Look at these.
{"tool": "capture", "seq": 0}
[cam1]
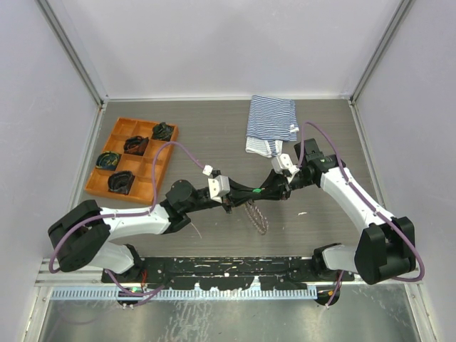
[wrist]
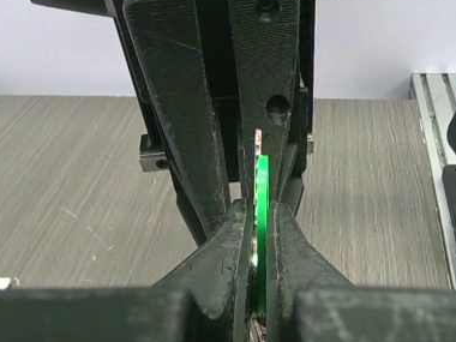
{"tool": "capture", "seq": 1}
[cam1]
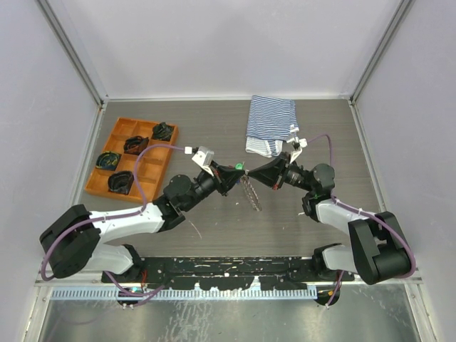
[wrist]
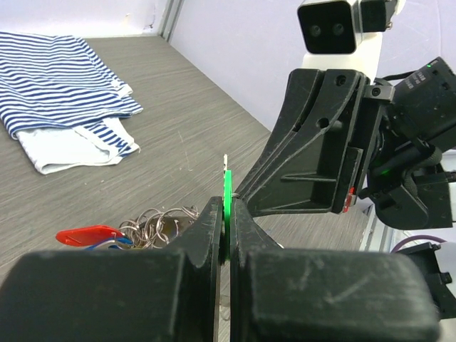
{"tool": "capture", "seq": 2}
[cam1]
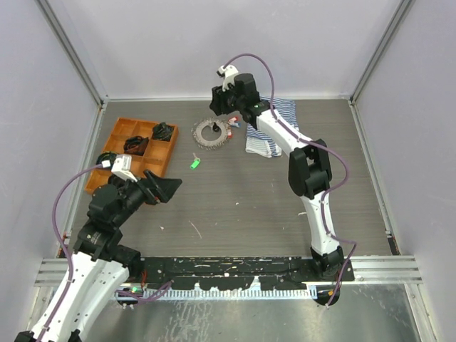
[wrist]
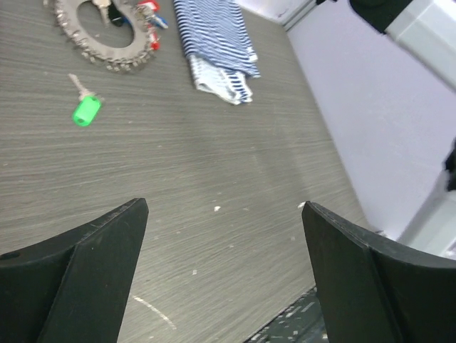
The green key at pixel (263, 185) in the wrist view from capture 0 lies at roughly 12.5cm from the camera.
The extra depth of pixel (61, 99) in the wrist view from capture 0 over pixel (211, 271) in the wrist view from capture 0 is 63.7cm.
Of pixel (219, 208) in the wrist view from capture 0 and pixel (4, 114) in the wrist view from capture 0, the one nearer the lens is pixel (219, 208) in the wrist view from capture 0.
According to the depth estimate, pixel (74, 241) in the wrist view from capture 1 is 31.2cm from the camera.
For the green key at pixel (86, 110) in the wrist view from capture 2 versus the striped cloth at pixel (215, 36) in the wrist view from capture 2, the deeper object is the striped cloth.
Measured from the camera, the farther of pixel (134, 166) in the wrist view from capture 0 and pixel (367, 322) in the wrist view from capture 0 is pixel (134, 166) in the wrist view from capture 0.
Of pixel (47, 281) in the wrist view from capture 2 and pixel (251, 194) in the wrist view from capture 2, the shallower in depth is pixel (47, 281) in the wrist view from capture 2.
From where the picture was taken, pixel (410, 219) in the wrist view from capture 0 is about 45.2cm away.
